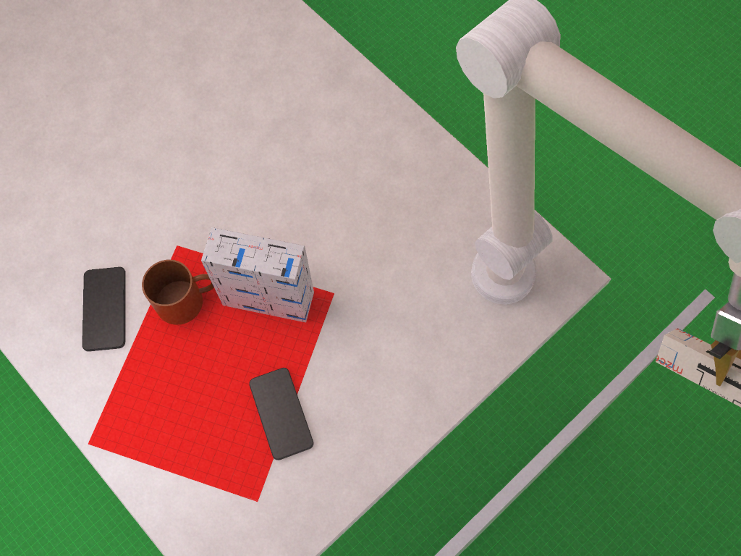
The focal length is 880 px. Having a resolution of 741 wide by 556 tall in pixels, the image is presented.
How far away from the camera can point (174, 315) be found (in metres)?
1.562

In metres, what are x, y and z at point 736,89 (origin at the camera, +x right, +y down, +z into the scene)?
(1.056, -0.544, 2.549)

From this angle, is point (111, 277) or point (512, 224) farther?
point (111, 277)

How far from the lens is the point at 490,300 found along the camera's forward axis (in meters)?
1.608

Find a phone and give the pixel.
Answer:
(104, 309)

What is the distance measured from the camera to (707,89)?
255.1cm

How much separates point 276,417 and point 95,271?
0.444 m

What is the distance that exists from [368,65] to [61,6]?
26.53 inches

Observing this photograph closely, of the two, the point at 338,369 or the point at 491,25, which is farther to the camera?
the point at 338,369

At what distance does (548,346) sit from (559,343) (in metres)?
0.031

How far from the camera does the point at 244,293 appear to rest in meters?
1.531

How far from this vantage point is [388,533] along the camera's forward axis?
6.882ft

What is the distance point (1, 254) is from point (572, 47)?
1724 mm

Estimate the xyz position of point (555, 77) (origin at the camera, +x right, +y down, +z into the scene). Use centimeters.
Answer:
(22.5, -24.3, 107.4)

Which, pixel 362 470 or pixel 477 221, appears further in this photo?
pixel 477 221

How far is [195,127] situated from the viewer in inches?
69.53

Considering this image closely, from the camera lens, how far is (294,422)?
1.529m

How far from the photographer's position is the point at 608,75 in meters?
2.573
